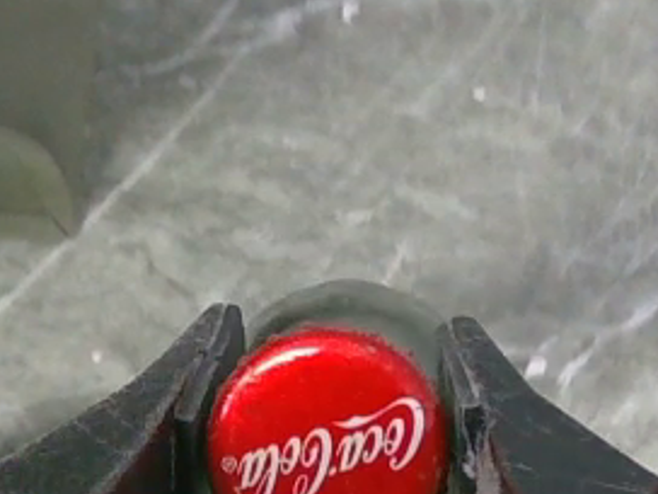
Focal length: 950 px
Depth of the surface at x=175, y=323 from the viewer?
about 44.7 cm
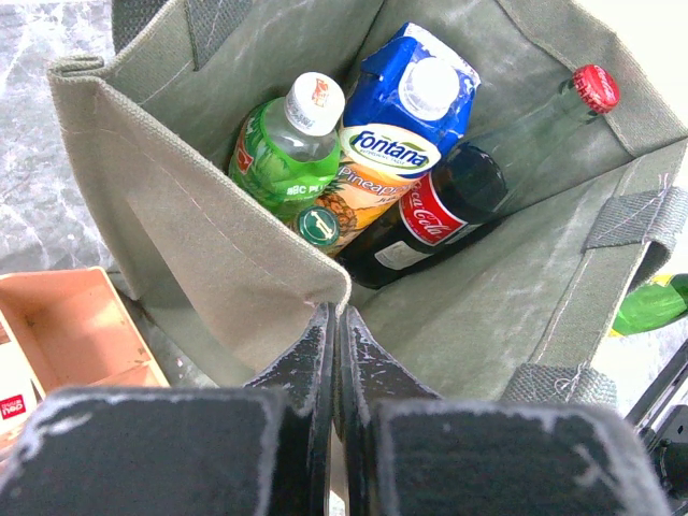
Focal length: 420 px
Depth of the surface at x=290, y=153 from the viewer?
about 24.2 cm
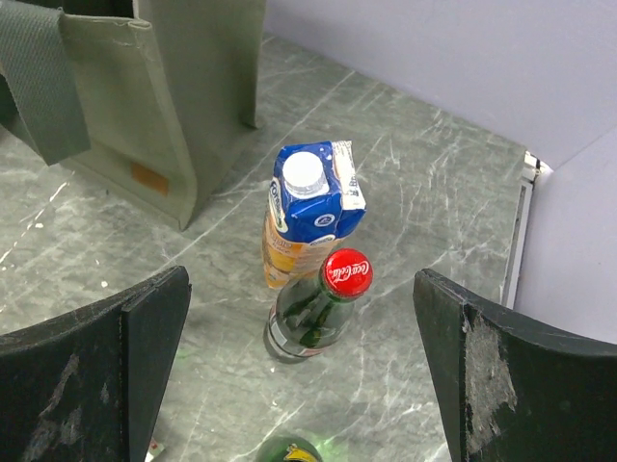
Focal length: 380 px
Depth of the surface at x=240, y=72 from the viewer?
about 43.1 cm
